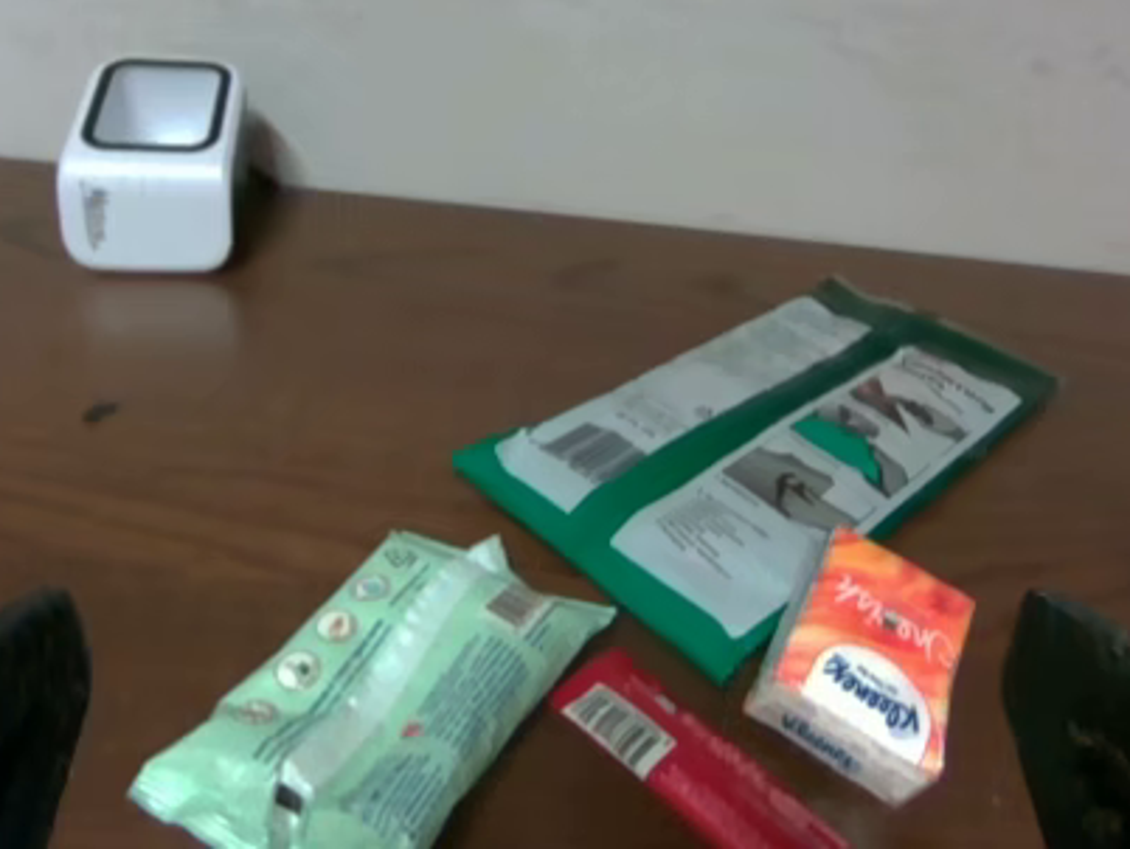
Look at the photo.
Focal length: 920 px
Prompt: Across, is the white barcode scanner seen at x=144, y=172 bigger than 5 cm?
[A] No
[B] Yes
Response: B

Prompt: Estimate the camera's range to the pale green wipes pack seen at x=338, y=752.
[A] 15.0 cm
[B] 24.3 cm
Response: B

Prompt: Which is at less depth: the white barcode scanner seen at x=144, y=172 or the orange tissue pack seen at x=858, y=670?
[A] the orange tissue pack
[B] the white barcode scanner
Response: A

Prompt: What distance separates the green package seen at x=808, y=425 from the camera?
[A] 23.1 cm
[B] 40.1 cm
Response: B

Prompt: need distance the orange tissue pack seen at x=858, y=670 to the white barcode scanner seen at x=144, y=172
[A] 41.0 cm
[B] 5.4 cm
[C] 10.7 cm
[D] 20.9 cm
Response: A

